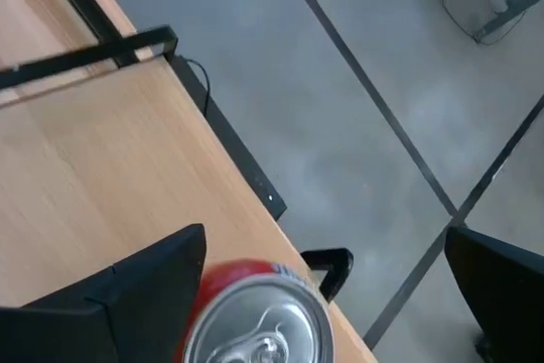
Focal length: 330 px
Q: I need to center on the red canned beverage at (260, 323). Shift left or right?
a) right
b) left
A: b
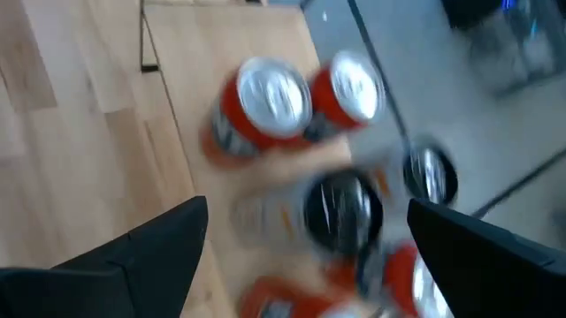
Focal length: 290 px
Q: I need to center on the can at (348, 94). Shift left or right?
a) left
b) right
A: b
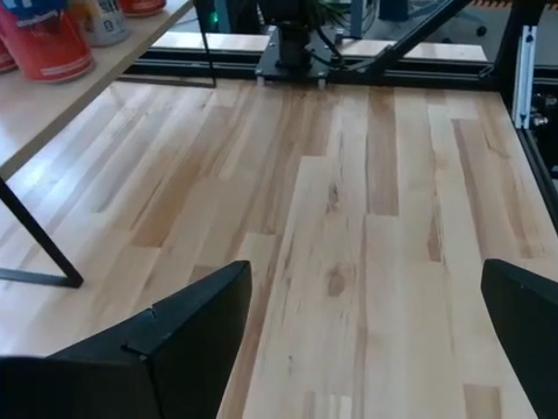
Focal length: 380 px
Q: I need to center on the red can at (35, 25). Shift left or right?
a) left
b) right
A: a
